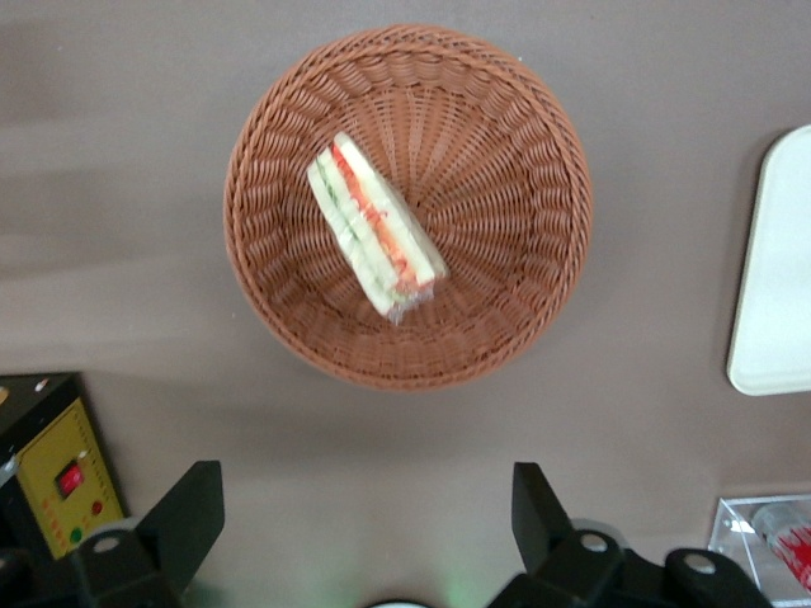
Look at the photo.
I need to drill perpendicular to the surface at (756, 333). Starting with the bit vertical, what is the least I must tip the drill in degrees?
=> 1°
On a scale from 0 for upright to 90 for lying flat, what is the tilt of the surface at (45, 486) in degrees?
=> 1°
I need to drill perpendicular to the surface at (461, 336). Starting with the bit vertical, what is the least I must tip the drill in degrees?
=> 54°
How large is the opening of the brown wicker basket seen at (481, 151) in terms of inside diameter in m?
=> 0.272 m
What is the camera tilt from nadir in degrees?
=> 22°
